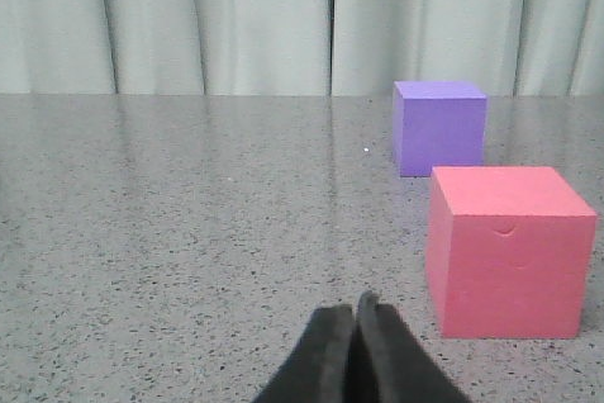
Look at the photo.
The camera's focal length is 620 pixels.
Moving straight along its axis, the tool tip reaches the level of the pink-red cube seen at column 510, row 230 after 13.9 cm.
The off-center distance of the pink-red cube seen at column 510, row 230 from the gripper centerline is 6.7 cm right.
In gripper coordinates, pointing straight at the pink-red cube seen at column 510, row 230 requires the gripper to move down.
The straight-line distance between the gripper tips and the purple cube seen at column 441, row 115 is 35.1 cm.
